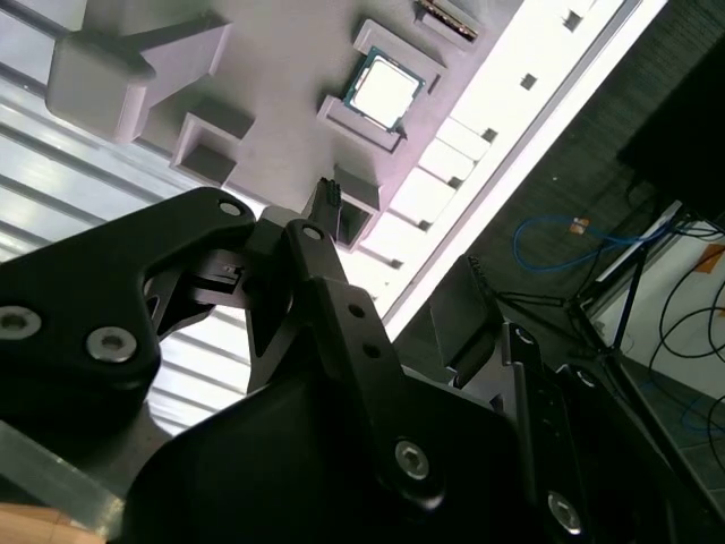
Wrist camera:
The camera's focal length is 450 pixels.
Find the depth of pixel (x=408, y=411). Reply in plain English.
Depth: 0.072 m.
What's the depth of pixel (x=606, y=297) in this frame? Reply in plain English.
Looks like 1.283 m.
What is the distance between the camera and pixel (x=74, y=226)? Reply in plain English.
Pixel (x=74, y=226) sits about 0.339 m away.
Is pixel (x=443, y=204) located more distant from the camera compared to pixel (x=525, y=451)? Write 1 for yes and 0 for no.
1
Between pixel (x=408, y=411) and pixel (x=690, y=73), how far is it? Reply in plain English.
approx 1.360 m
